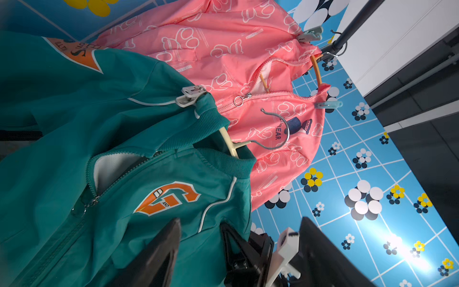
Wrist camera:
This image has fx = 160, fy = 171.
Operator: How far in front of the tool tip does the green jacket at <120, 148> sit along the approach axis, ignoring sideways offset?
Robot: Something like 95 mm.
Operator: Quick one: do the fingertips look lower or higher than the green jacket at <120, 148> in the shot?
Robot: The fingertips are lower in the shot.
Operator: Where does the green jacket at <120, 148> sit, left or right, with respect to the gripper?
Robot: Left, judging by the image.
